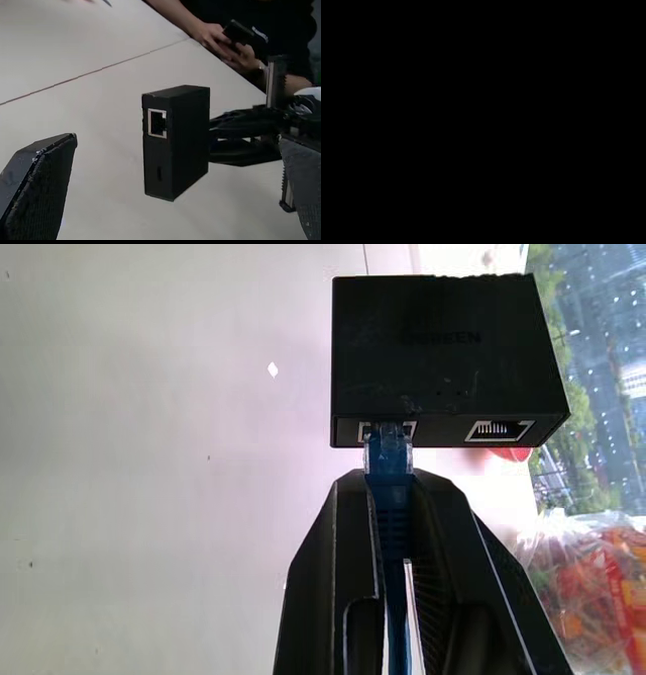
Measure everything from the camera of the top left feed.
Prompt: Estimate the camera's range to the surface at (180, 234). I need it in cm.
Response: About 21.6 centimeters.

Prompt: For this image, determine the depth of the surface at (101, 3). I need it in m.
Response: About 0.512 meters.

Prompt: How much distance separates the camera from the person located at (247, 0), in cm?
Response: About 96.3 centimeters.

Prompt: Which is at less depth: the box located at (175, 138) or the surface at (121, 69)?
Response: The box located at (175, 138).

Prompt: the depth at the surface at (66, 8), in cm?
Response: About 41.5 centimeters.

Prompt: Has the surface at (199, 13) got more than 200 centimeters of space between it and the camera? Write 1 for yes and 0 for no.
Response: 0

